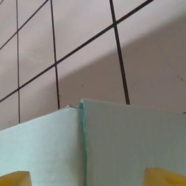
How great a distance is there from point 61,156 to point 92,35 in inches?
7.01

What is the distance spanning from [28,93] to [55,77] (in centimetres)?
6.9

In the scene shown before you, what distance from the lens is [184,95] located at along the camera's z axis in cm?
18.1

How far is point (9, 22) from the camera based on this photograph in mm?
439

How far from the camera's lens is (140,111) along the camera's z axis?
0.131m

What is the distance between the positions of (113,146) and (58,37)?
8.96 inches

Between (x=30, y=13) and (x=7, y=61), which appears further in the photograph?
(x=7, y=61)

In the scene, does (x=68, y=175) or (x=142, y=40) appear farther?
(x=142, y=40)

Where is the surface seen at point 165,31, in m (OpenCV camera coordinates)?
(0.056, -0.048, 0.199)

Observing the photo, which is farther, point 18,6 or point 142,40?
point 18,6

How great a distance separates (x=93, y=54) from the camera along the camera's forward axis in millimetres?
259

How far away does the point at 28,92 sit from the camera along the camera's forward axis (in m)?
0.354

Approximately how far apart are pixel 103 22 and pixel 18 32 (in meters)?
0.204

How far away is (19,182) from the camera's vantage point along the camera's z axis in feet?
0.260

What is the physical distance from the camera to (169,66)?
19.2cm

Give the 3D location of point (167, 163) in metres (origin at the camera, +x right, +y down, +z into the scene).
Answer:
(0.039, 0.037, 0.137)

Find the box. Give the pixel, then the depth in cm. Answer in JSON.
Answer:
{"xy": [88, 151], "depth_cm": 10.3}

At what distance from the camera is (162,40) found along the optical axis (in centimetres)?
20.0
